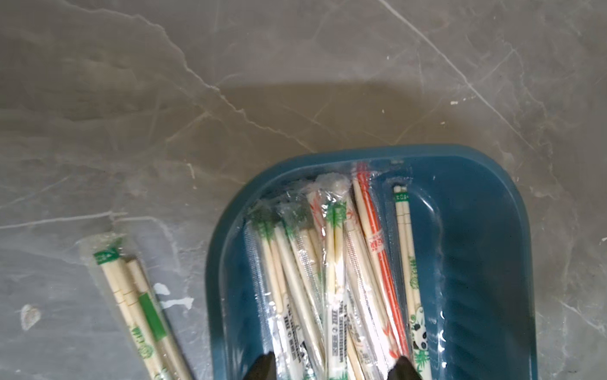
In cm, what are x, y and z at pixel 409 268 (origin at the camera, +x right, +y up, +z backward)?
(7.1, -4.9, -18.5)

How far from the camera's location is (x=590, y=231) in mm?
229

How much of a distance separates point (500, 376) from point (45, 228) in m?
0.27

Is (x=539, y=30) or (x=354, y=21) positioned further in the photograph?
(x=539, y=30)

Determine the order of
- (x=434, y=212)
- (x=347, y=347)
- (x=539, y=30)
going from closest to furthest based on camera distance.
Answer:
1. (x=347, y=347)
2. (x=434, y=212)
3. (x=539, y=30)

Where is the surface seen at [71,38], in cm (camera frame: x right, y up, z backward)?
(-12.5, 7.6, -17.3)

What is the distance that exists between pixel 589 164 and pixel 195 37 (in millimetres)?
317

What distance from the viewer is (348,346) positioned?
16.8cm

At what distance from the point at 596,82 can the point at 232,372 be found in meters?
0.34

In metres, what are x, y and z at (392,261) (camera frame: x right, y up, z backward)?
(0.059, -0.045, -0.185)

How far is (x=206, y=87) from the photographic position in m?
0.18

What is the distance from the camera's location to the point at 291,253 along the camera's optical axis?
0.16m

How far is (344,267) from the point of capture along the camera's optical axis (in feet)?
0.52

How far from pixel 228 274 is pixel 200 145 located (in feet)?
0.28

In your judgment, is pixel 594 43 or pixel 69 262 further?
pixel 594 43

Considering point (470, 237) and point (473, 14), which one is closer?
point (470, 237)

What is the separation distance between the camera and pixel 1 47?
0.17 meters

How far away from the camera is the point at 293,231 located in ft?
0.54

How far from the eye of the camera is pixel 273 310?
6.51 inches

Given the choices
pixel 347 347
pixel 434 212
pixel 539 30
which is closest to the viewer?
pixel 347 347

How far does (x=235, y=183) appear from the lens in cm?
18.5

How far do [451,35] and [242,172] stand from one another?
176 mm

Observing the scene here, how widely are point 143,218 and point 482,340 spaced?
22.1 cm
